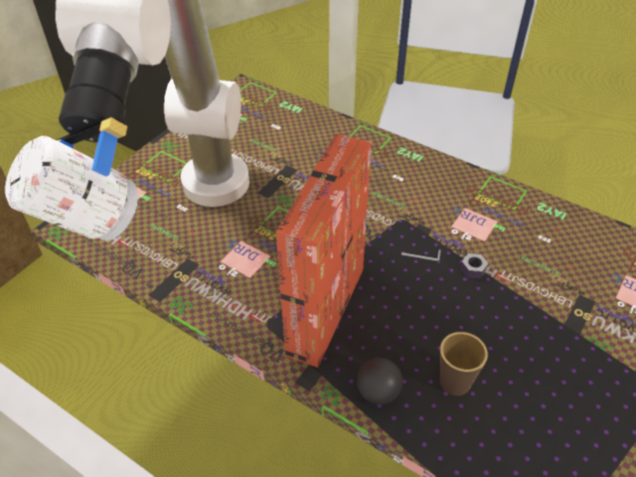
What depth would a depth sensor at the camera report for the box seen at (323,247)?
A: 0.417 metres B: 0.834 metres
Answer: B
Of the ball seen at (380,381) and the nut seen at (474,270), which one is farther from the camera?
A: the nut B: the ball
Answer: A
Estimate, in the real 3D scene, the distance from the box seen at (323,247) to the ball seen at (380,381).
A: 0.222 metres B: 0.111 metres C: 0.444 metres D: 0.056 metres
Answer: A
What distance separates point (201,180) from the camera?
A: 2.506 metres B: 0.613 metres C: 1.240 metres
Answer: C
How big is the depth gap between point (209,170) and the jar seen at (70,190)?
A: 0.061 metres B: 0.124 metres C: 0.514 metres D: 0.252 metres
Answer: C
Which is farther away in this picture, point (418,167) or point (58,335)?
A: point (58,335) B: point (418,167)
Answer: A
